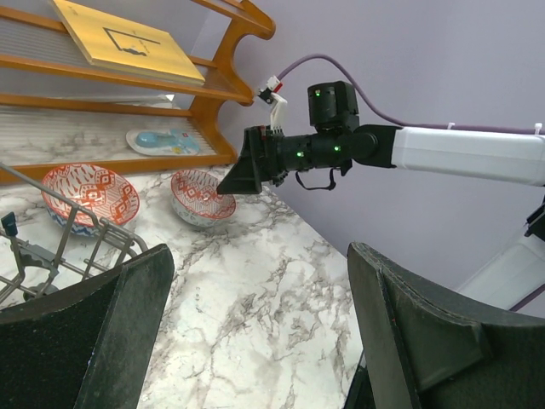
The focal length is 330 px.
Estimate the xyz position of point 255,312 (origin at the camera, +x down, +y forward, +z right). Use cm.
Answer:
(16.2, 52.3, -3.2)

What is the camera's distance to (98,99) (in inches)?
25.91

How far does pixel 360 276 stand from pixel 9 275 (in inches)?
16.14

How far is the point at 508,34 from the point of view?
1.865 ft

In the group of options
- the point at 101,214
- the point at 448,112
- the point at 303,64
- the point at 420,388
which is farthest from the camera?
the point at 303,64

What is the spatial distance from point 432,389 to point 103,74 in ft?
1.75

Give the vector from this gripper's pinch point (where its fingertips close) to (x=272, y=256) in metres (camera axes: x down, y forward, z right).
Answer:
(0.072, 0.495, 0.000)

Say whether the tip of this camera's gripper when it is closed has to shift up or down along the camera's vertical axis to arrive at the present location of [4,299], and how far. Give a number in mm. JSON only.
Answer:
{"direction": "down", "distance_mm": 72}

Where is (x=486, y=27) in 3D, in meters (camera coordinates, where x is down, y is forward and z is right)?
(-0.318, 0.579, 0.370)

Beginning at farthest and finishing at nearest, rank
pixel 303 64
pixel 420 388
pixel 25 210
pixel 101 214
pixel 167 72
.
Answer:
1. pixel 303 64
2. pixel 167 72
3. pixel 101 214
4. pixel 25 210
5. pixel 420 388

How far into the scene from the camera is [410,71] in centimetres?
65.2

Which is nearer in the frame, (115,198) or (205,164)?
(115,198)

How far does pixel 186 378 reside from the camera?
395 millimetres

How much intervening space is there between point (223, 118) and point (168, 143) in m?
0.22

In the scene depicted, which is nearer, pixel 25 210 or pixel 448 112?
pixel 25 210

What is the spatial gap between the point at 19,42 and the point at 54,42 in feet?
0.15

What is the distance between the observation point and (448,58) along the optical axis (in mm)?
617

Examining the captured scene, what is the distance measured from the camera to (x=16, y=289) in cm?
36.1

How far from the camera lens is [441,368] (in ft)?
0.22

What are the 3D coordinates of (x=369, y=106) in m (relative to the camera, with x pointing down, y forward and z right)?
(-0.217, 0.704, 0.198)

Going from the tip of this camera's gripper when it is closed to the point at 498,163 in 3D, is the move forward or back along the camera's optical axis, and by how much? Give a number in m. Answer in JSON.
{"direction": "forward", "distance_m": 0.231}

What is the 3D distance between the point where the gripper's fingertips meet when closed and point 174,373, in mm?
319

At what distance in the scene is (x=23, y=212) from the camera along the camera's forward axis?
1.408ft

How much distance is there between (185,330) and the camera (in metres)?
0.44

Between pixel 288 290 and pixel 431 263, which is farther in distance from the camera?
pixel 431 263

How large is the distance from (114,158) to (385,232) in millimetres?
589

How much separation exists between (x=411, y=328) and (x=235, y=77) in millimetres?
738
